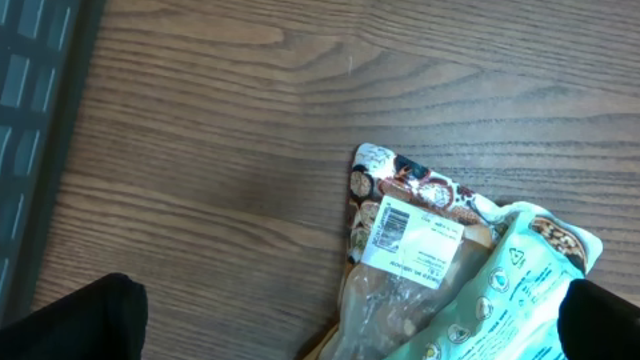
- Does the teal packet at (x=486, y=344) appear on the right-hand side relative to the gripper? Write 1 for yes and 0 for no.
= 1
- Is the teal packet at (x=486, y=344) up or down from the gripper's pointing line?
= down
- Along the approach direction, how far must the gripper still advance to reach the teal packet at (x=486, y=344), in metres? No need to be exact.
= 0.08
